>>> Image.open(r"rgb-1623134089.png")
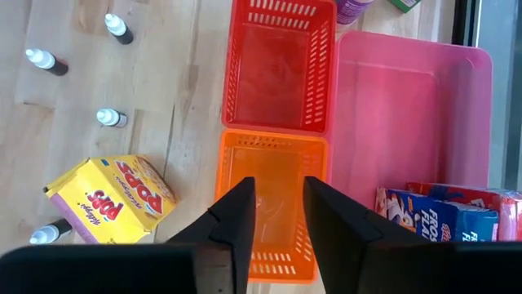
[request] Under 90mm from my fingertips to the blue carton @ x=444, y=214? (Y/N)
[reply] N.
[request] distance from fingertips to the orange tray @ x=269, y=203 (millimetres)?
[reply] 225mm.
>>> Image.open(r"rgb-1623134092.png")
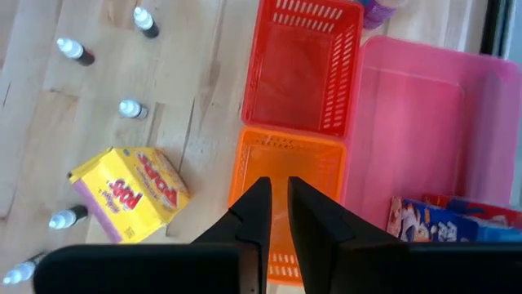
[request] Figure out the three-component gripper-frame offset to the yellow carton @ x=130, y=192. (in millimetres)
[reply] 106mm to the left / 44mm down / 74mm forward.
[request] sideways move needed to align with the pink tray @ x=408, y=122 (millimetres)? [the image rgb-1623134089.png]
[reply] 187mm to the right.
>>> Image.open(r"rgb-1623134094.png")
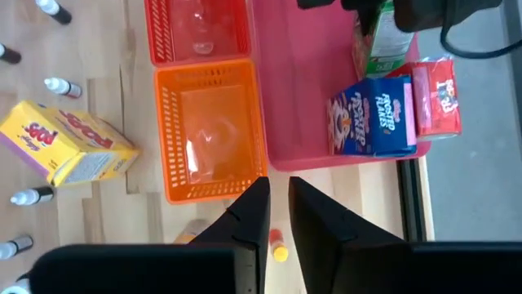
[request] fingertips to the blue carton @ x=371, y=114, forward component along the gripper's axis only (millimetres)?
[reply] 134mm.
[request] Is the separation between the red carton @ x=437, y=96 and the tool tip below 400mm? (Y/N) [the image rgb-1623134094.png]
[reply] Y.
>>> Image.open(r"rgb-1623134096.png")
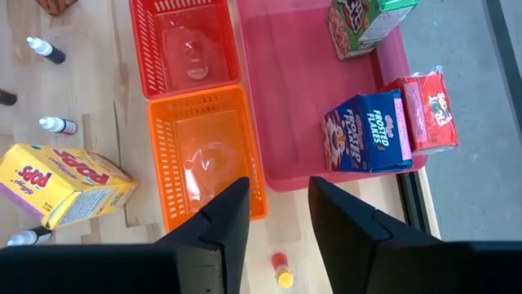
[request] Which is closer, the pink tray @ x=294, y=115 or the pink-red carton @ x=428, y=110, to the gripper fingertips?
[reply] The pink-red carton.
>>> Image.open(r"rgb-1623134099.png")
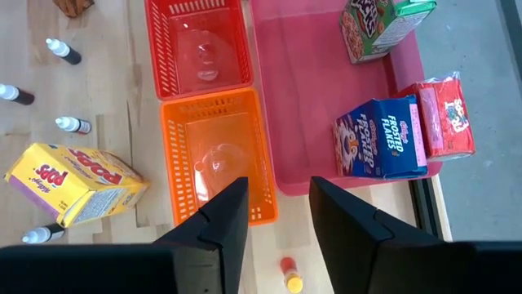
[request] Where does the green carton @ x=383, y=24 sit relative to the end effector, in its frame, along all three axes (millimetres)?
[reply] 116mm to the right / 78mm up / 203mm forward.
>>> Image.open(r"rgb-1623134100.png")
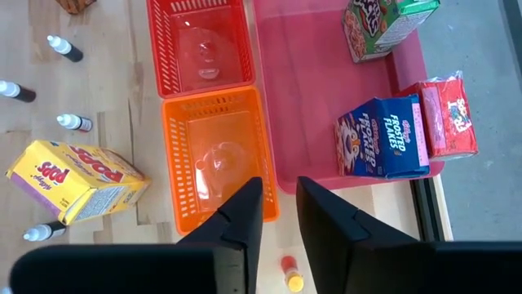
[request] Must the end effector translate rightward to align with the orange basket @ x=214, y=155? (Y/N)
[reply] N.
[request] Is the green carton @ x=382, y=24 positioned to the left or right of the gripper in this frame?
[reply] Right.
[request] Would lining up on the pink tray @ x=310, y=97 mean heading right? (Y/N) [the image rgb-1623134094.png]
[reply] Y.
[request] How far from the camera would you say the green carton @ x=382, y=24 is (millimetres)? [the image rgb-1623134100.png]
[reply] 278mm.
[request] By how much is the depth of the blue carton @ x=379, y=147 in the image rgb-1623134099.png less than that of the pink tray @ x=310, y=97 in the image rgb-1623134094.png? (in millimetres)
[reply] 128mm.
